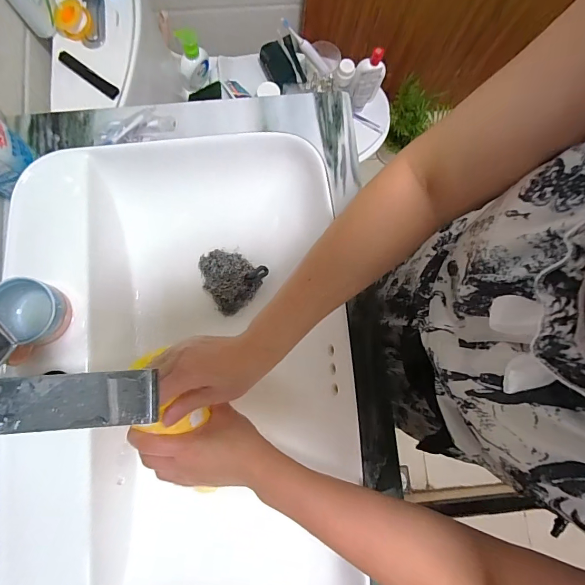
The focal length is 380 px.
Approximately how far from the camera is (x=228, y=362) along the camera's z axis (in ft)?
1.132

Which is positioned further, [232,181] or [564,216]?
[232,181]

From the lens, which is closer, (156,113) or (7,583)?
(7,583)

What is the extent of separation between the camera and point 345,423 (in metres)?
0.438

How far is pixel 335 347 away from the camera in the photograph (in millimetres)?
461

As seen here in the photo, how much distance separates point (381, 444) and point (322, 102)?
1.643 feet

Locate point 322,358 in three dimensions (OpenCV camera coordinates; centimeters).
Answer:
(3.7, 8.4, 47.5)

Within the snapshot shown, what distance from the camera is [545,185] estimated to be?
21.4 cm

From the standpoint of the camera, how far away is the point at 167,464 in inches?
14.34

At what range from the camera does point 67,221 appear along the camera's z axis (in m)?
0.478

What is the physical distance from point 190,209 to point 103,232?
11.9 cm

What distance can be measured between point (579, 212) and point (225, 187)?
0.411 m

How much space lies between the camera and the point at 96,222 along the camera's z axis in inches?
19.36

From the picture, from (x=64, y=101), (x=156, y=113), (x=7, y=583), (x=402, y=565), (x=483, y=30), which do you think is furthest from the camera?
(x=483, y=30)

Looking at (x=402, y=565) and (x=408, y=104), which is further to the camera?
(x=408, y=104)

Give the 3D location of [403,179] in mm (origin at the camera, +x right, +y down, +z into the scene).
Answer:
(89, -90, 308)

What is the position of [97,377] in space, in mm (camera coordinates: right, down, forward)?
(-152, 66, 286)

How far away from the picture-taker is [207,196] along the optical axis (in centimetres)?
52.0

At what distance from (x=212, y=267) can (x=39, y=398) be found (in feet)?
0.902

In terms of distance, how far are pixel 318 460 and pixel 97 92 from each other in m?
0.727

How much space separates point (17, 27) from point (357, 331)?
2.578ft

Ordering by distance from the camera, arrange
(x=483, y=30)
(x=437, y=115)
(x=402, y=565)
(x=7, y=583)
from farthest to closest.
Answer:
(x=437, y=115) > (x=483, y=30) > (x=7, y=583) > (x=402, y=565)

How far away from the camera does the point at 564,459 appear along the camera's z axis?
20.6 centimetres
